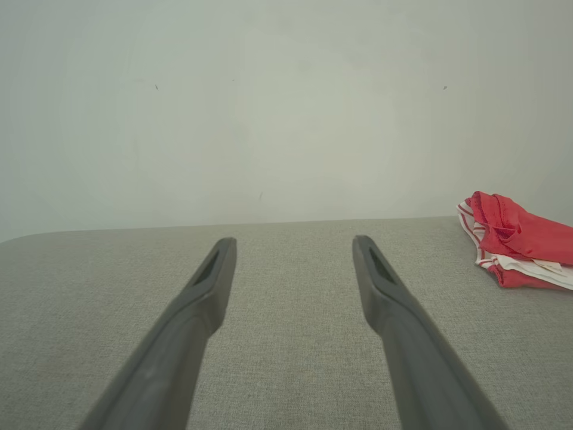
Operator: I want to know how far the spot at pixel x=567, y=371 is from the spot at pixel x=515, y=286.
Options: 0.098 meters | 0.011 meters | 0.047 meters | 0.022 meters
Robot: 0.098 meters
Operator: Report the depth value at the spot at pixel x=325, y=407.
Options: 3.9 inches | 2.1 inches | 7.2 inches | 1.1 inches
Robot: 7.2 inches
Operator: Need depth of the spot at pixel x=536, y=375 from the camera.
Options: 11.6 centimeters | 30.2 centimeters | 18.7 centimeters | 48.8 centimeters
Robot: 18.7 centimeters
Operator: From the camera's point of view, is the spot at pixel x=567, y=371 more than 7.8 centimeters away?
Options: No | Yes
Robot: Yes
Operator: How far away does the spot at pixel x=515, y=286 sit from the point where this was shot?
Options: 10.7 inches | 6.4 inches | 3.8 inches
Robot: 10.7 inches
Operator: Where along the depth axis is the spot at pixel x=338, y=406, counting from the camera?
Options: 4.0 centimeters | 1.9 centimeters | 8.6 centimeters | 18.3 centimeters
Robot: 18.3 centimeters
